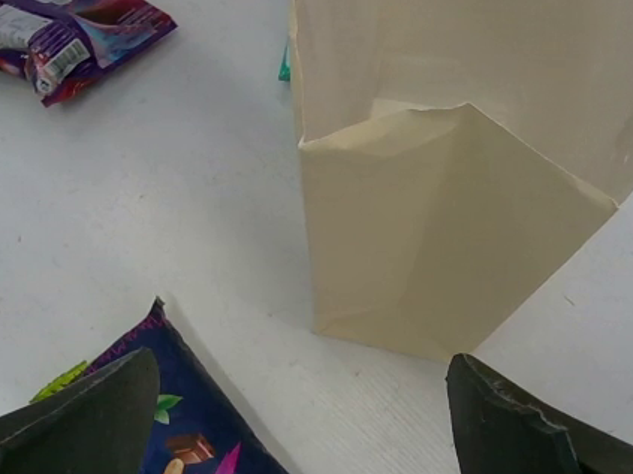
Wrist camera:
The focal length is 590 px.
Query: Robot, how far forward along the approach axis is the packet at (45, 23) from your fingertips?
(a) 37 centimeters
(b) 245 centimeters
(c) 131 centimeters
(d) 70 centimeters
Result: a
Query: The packet at (45, 23), relative to the gripper: left side or right side?
(a) left
(b) right
Result: a
